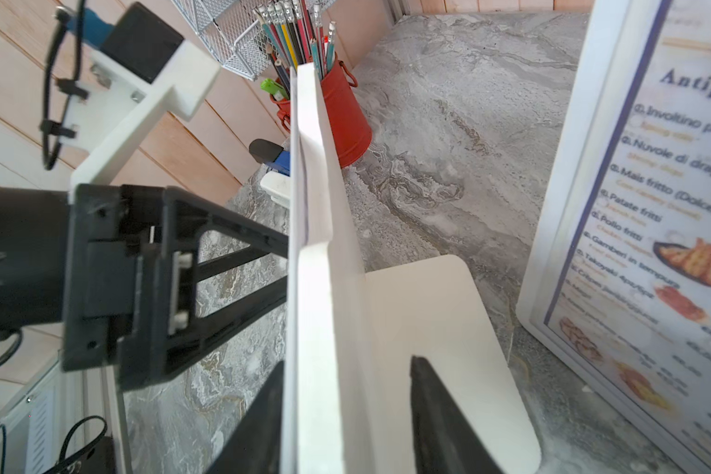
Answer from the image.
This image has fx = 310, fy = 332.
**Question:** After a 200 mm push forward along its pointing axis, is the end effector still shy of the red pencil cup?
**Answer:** yes

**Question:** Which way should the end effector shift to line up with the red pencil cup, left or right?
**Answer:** left

